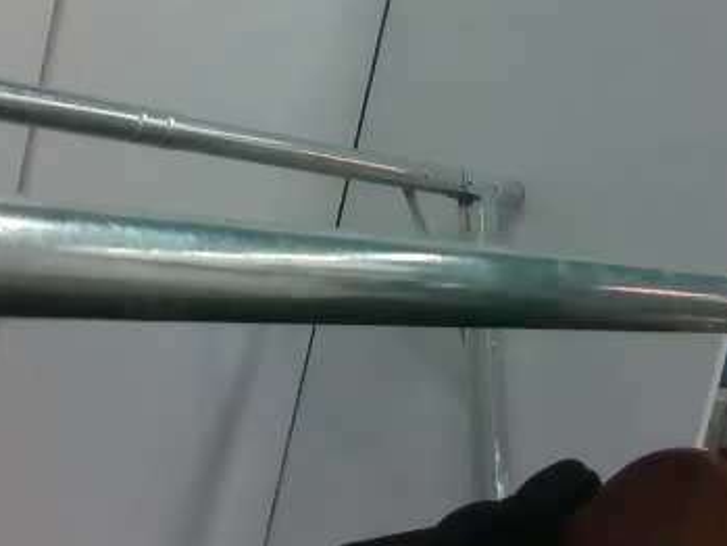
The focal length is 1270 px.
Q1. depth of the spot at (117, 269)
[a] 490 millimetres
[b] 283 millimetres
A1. b

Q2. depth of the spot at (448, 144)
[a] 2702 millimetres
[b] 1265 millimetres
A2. b

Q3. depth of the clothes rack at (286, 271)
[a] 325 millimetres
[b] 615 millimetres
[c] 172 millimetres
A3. a

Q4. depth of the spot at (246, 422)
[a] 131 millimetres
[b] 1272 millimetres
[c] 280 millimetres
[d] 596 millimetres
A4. b

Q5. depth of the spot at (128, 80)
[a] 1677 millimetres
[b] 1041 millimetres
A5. b

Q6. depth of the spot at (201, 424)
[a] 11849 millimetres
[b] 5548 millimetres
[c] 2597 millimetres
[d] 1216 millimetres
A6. d

